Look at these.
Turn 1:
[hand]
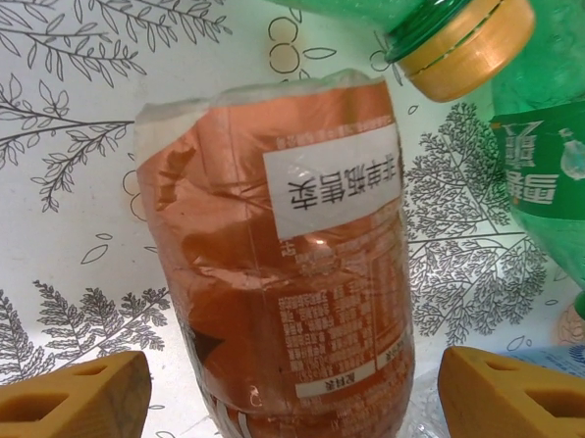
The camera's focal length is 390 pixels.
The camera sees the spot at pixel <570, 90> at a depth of ten centimetres.
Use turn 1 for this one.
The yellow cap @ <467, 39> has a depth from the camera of nine centimetres.
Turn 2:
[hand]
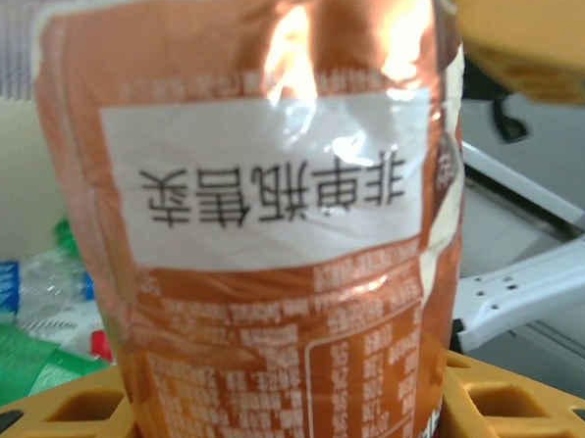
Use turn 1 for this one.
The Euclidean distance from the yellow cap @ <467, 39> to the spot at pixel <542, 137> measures four centimetres.
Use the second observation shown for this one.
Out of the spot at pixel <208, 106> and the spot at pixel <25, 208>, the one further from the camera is the spot at pixel <25, 208>.
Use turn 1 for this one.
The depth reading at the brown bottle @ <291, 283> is six centimetres.
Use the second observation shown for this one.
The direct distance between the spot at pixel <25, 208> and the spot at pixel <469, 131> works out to sixty-five centimetres.
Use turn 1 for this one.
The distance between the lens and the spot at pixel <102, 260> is twelve centimetres.
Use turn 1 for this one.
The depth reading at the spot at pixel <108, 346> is twelve centimetres.
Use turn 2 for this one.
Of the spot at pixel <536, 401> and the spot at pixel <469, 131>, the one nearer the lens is the spot at pixel <536, 401>.
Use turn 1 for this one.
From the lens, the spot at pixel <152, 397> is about thirteen centimetres away.
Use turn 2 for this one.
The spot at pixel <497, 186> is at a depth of seventy centimetres.
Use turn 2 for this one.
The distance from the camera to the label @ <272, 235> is five centimetres.
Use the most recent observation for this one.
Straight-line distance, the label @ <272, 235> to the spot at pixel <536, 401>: six centimetres.
